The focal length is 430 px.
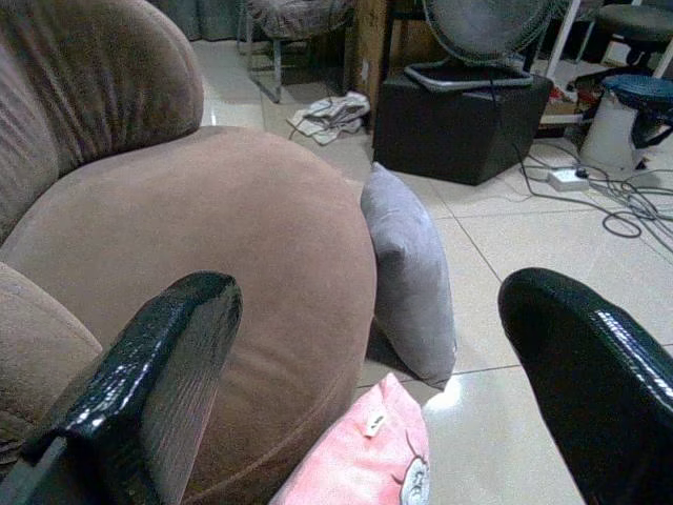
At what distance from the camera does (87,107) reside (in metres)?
0.734

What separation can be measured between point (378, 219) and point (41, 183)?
1.750 feet

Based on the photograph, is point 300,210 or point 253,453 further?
point 300,210

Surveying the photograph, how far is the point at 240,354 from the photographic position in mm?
446

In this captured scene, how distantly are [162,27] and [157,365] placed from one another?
873mm

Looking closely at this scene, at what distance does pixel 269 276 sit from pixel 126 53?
1.694 feet

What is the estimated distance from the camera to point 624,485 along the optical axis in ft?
0.219

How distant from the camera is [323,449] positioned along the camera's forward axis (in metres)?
0.422

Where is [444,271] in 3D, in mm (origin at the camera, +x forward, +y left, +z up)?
(776, -190, -38)

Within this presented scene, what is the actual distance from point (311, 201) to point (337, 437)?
34.0 centimetres

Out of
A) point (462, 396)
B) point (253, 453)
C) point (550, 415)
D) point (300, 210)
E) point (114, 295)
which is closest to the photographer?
point (550, 415)

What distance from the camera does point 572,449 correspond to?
3.14 inches

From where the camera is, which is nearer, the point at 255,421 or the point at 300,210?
the point at 255,421

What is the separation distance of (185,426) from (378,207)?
2.205 ft

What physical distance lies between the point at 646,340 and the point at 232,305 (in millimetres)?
80

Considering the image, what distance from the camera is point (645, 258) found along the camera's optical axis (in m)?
1.210

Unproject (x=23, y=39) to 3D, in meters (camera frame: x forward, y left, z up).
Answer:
(0.649, 0.470, 0.316)

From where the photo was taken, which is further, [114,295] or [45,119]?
[45,119]

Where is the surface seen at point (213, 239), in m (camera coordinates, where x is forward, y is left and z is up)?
(0.556, 0.160, 0.015)

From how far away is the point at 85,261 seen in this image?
1.765 ft

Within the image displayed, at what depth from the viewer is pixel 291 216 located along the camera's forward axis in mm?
605

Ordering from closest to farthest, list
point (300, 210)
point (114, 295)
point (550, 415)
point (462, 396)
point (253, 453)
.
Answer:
point (550, 415) < point (253, 453) < point (114, 295) < point (300, 210) < point (462, 396)

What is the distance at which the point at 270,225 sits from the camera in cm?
58.1
